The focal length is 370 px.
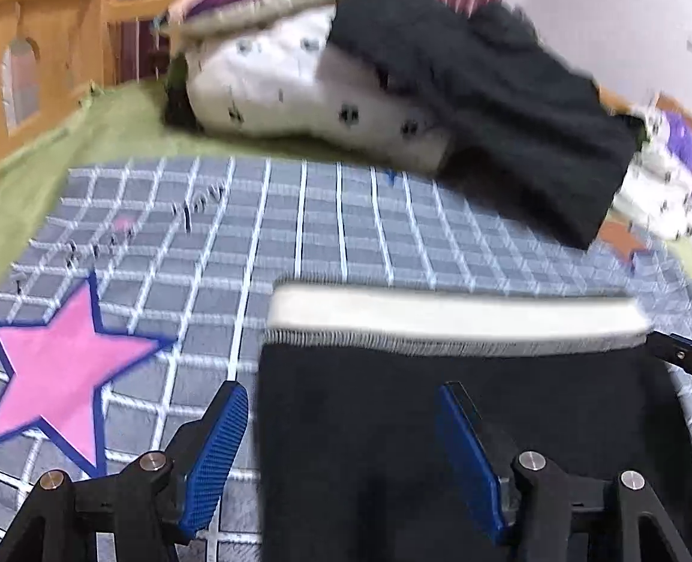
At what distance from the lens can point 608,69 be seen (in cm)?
132.8

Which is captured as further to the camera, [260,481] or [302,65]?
[302,65]

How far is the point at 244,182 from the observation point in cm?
39.9

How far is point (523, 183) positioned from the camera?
42.2 centimetres

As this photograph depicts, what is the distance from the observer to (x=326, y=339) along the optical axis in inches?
8.22

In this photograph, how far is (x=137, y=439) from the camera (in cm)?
18.4

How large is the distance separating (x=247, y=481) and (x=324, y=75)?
0.468m

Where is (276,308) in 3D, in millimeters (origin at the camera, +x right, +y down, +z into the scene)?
(-42, 17, 222)

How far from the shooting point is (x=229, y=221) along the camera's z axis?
361 millimetres

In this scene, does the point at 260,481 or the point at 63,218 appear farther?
the point at 63,218

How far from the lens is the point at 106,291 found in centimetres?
26.4

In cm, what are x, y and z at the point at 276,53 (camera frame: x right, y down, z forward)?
(-9.6, -32.0, 44.1)

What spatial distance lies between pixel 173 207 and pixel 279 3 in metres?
0.373

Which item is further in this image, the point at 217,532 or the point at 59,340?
the point at 59,340

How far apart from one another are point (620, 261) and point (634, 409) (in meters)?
0.380

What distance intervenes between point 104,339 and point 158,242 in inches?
4.76

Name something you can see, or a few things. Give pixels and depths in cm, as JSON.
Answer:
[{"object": "checked grey blanket", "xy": [204, 236], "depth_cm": 33.7}, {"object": "white waistband", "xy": [456, 318], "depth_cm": 22.3}, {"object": "pink star", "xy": [60, 363], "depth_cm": 20.5}]

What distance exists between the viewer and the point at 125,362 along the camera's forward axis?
0.725 ft
